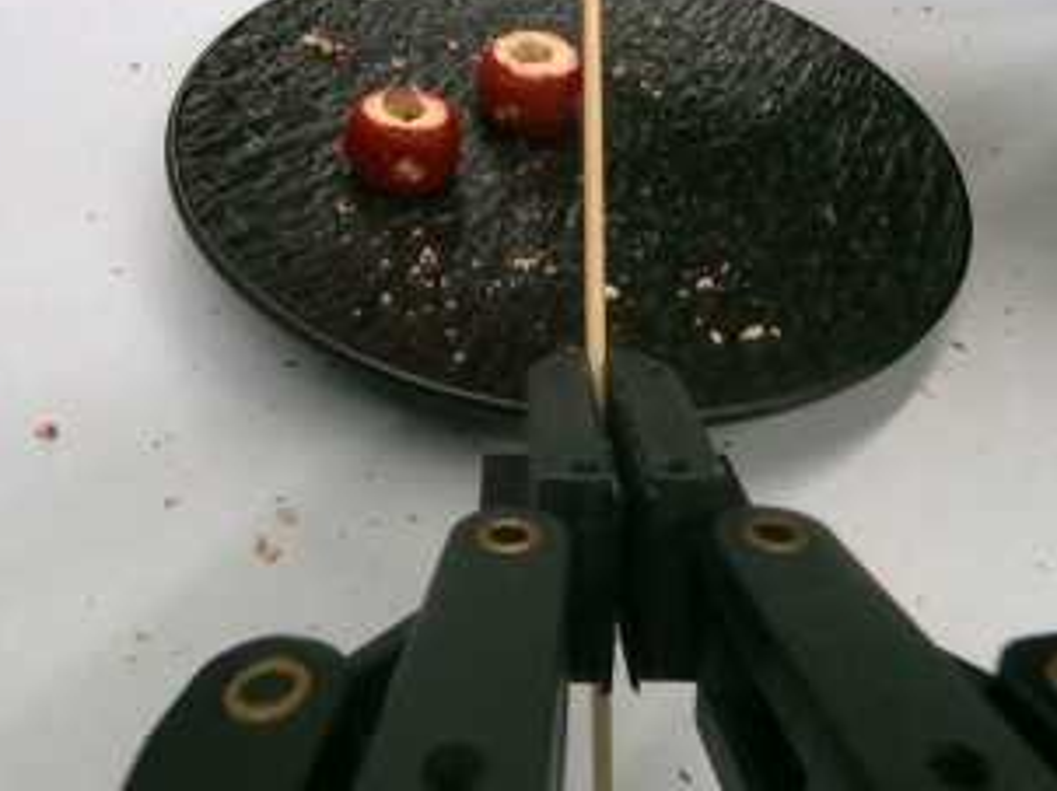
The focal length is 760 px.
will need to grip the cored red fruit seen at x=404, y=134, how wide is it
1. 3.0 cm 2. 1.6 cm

1

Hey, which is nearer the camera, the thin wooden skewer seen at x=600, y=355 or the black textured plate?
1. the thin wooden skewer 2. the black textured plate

1

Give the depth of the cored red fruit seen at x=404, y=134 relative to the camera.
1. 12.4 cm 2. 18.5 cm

2

